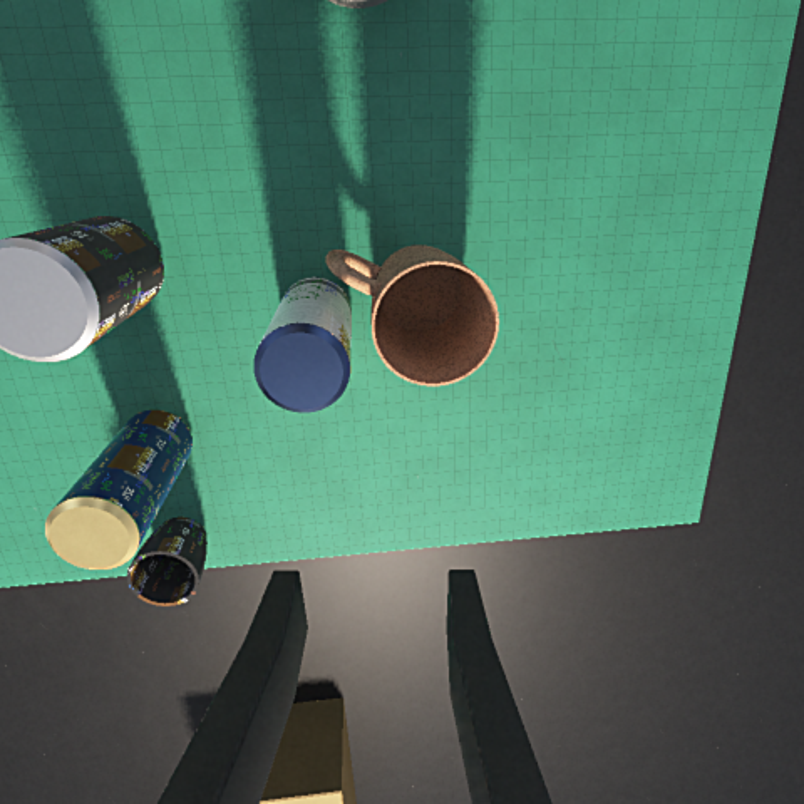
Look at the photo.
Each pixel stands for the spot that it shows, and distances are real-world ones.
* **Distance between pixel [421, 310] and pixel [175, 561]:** 0.307 metres
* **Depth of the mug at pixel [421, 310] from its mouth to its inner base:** 0.100 metres
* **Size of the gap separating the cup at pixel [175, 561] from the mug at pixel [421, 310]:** 0.234 metres
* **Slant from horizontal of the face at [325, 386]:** 0°
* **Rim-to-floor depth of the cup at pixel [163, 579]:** 0.051 metres
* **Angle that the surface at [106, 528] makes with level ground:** 0°
